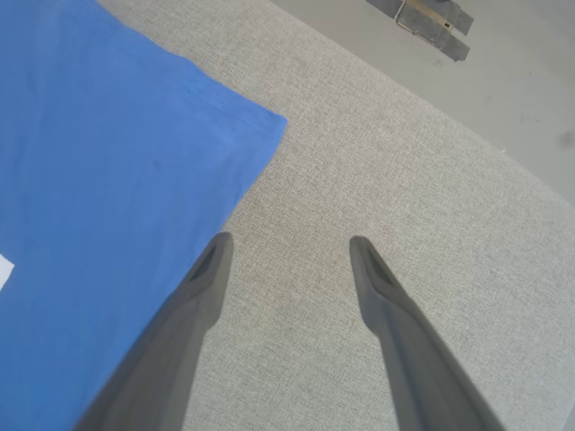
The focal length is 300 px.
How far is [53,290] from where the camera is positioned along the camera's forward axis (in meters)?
0.190

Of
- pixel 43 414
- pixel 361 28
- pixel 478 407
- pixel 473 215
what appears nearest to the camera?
pixel 478 407

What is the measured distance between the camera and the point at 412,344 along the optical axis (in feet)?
0.220

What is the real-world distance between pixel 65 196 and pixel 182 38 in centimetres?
14.1

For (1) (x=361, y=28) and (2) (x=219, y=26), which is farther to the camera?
(1) (x=361, y=28)

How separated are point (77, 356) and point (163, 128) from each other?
0.165 m

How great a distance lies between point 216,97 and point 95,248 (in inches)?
5.29

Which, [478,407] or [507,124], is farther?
[507,124]

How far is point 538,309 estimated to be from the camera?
9.71 inches

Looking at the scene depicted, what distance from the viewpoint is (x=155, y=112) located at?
20.6cm

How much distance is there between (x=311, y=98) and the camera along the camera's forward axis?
230 millimetres

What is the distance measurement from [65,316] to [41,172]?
0.098 meters

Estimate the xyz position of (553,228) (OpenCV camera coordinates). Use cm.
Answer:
(23.6, 1.1, 26.2)

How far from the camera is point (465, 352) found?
0.232 m

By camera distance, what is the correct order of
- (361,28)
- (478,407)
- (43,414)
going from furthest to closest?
(361,28) > (43,414) > (478,407)

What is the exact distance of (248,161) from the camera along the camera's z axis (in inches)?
8.44

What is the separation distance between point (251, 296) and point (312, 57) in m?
0.192

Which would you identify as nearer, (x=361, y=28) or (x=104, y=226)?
(x=104, y=226)

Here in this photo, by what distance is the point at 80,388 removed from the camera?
0.623 ft

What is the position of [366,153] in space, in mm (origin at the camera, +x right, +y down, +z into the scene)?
(62, -48, 233)

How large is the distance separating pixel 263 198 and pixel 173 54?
0.411 ft

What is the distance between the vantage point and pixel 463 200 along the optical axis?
244 mm

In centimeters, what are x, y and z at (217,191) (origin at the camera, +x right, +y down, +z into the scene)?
(-4.9, -1.7, 20.9)
